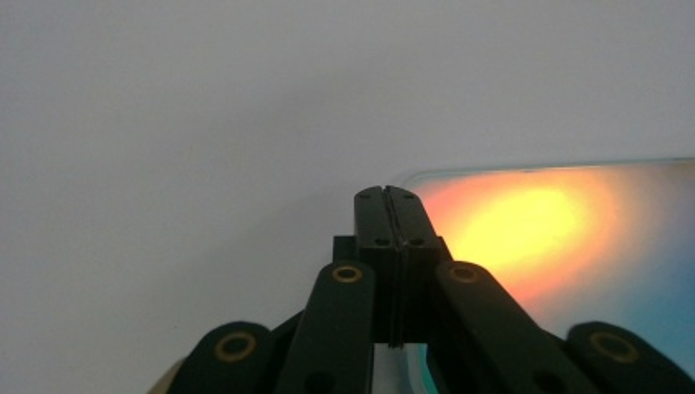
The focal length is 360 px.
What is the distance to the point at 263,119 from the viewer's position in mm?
145

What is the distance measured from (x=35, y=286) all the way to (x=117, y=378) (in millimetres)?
46

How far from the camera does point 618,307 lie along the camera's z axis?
91mm

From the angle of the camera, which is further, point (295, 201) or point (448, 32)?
point (448, 32)

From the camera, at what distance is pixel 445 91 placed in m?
0.15

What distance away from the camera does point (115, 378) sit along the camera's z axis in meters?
0.11

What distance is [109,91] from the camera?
15.5 cm

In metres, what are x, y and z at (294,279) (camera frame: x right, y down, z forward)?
(-0.017, 0.027, 0.116)

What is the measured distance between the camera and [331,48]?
0.16 meters

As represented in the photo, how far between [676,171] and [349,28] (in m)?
0.14

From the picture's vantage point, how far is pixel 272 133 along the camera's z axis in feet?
0.46

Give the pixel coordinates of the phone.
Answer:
(566,247)

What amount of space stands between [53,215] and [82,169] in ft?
0.07

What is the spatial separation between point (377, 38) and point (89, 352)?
6.37 inches

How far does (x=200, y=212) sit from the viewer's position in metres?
0.13

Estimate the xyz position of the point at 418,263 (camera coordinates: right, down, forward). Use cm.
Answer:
(1.6, 1.5, 7.8)

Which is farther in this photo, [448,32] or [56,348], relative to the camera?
[448,32]

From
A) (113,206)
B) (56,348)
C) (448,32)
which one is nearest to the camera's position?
(56,348)
